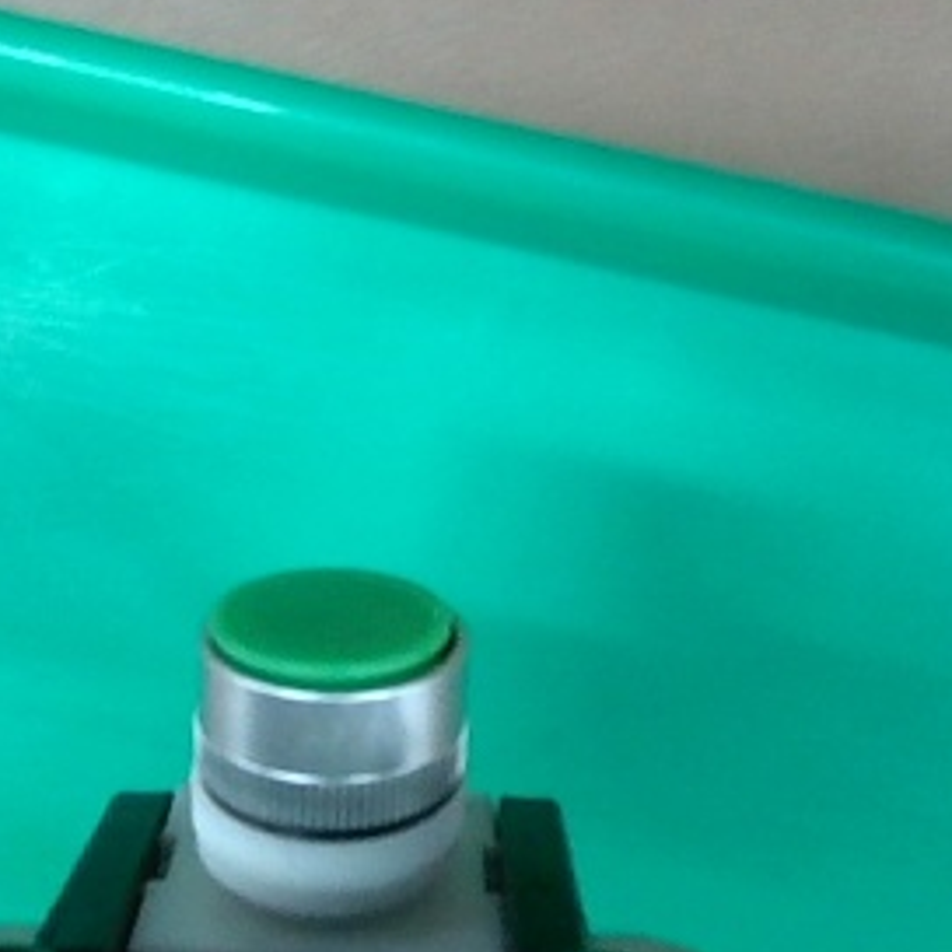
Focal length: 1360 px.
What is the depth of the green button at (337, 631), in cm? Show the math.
Real span ≈ 2.5 cm
Endpoints: (211, 631), (456, 631)
Apparent span = 456 - 211 = 245 px
Distance = focal length * real span / apparent span = 1360 * 2.5 / 245 = 13.9 cm
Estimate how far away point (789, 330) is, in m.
0.239
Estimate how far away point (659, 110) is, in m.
0.232
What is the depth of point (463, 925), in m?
0.131
